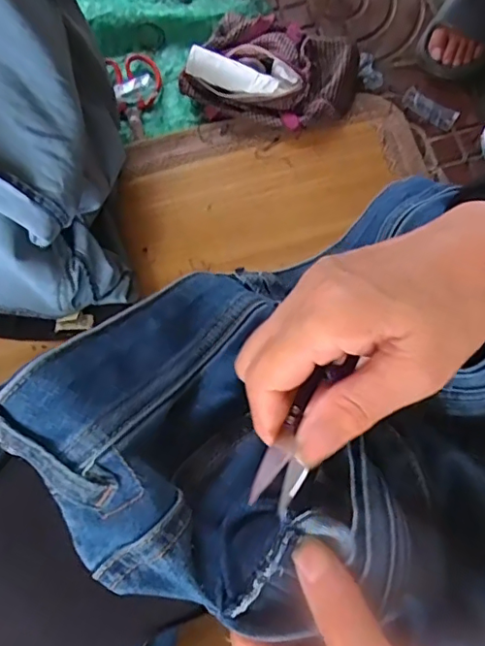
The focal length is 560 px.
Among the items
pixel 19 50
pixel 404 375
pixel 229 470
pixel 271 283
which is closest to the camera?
pixel 404 375

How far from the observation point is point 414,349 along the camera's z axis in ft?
0.685

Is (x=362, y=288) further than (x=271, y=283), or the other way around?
(x=271, y=283)

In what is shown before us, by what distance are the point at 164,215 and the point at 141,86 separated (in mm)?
212

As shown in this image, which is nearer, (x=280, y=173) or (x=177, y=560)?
(x=177, y=560)

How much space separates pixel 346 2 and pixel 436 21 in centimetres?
15.9

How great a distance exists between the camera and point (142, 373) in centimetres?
24.3

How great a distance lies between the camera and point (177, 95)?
857 millimetres

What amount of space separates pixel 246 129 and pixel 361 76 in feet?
0.675

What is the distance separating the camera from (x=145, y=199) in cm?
81.8

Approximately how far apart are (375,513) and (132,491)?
95 millimetres

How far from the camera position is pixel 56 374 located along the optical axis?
0.214 m

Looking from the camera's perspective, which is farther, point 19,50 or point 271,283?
point 19,50

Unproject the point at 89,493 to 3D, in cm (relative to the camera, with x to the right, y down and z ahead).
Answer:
(-5.6, 6.3, 21.1)

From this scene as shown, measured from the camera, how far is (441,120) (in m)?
0.841

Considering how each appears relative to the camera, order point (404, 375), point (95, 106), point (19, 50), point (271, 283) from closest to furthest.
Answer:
point (404, 375) < point (271, 283) < point (19, 50) < point (95, 106)

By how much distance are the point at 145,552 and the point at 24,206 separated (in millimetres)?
453

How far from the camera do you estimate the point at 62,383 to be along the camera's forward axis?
213 millimetres

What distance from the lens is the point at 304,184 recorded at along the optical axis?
82.6cm

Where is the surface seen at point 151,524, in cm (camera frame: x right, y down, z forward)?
(-3.4, 7.6, 21.4)

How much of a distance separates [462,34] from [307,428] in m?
0.818

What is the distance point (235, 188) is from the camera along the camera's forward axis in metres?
0.820

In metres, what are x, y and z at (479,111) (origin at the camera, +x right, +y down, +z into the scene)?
(0.363, -0.324, 0.832)
